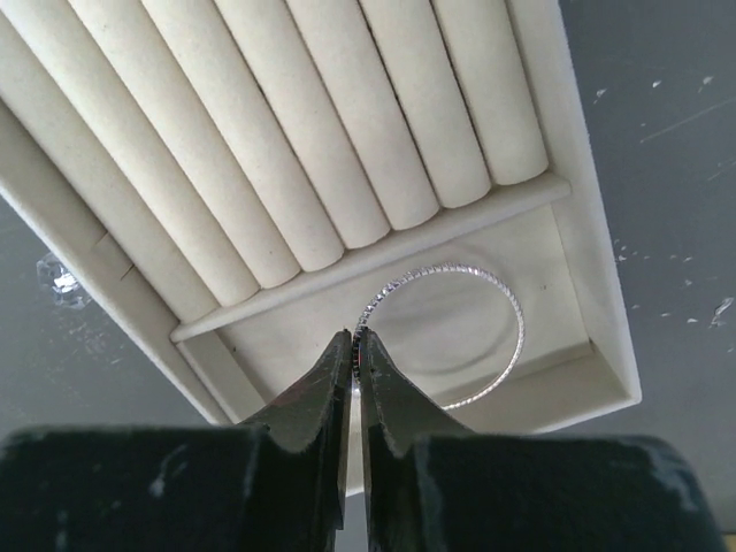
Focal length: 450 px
- Give the depth of the spot at pixel column 434, row 215 relative to the camera.
1. 60 mm 2. 27 mm 3. 283 mm 4. 130 mm
- 4.
- What's the distance to the spot at pixel column 252, row 242 from the camera position?
1. 312 mm 2. 202 mm 3. 131 mm 4. 480 mm
- 3.
- The spot at pixel column 162, row 278 closer than 64 mm to the lens?
1. Yes 2. No
- 2.
- depth from camera for the spot at pixel column 499, row 56
1. 214 mm 2. 109 mm 3. 55 mm
- 2.
